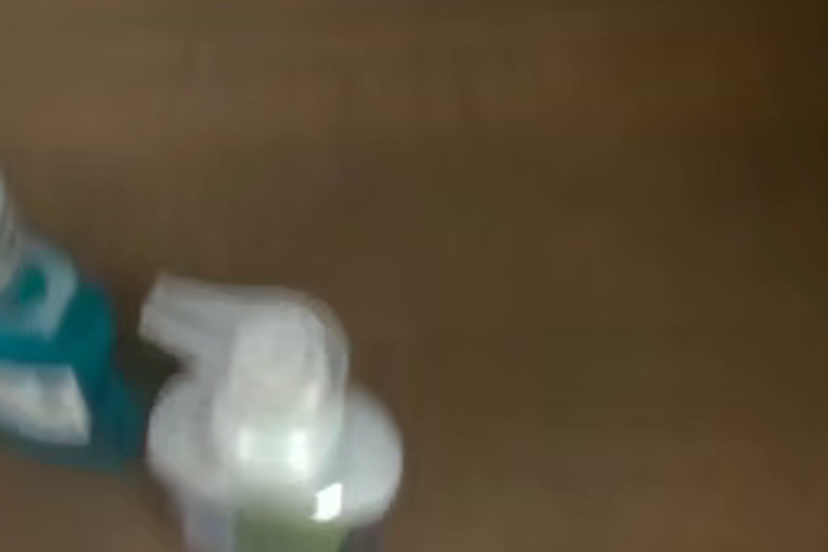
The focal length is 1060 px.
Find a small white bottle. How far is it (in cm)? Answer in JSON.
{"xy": [277, 449], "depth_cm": 30.4}
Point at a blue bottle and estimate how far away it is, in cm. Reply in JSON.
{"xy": [11, 313], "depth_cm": 31.6}
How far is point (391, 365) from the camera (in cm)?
46.4
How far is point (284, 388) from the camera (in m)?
0.282
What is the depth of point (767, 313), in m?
0.488
